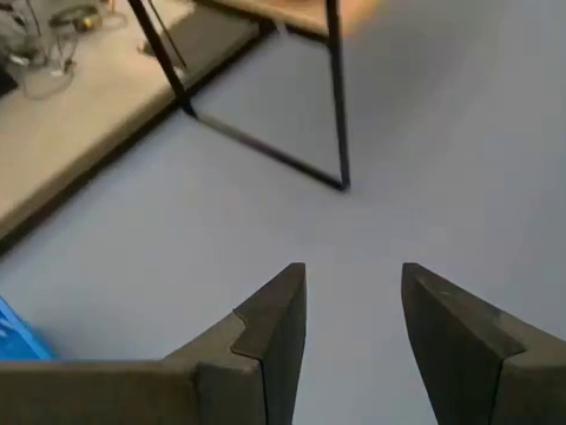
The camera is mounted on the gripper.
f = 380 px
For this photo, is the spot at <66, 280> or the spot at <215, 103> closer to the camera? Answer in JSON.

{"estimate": "spot at <66, 280>"}

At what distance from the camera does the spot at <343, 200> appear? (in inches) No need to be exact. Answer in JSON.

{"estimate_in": 13}

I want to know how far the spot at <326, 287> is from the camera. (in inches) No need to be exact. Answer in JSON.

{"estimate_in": 11}

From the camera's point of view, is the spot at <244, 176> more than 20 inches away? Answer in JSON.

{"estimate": false}

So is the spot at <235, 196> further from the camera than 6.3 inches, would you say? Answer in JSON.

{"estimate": true}

